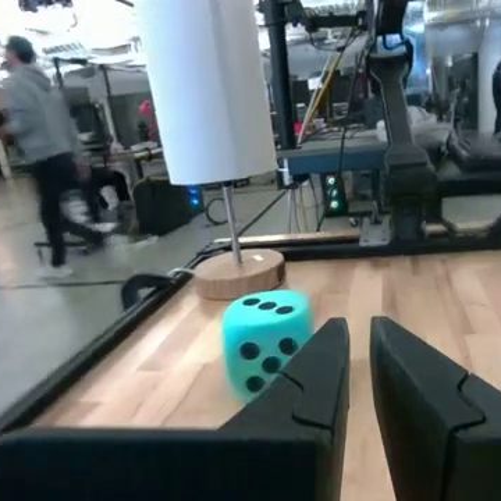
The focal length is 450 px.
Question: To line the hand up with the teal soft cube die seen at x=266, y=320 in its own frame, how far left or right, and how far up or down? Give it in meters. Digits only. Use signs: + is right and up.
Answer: (-0.06, -0.13)

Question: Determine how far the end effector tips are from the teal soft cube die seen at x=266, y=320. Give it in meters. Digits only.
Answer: 0.28

